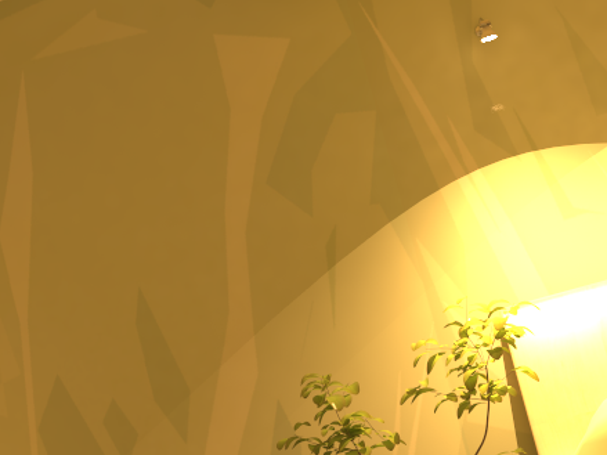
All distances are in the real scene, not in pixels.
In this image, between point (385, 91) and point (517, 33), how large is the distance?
1.54ft

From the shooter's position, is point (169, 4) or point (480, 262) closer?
point (480, 262)

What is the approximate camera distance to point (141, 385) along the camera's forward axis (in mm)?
4171

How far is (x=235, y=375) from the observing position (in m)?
4.11

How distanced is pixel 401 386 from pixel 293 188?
75cm

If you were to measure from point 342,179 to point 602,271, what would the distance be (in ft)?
2.97

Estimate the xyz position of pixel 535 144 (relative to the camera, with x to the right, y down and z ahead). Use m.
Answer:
(0.76, -0.27, 4.01)

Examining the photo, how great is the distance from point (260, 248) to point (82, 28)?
1.00m

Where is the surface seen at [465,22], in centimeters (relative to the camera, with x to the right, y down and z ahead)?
(53, -67, 409)

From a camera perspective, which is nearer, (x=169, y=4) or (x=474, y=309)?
(x=474, y=309)

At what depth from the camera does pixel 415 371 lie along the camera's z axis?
4006mm

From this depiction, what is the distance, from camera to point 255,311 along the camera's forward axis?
412 cm

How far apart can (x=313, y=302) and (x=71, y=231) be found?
89cm

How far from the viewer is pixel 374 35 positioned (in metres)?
4.14

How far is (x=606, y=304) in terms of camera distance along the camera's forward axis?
3.82m

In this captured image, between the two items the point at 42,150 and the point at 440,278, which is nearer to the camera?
the point at 440,278

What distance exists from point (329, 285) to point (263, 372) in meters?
0.37

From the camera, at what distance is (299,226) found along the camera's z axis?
162 inches

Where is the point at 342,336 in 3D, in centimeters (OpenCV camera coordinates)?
(13, 36, 406)

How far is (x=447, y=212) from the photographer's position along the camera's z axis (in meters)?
4.04

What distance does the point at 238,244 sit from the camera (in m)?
4.16
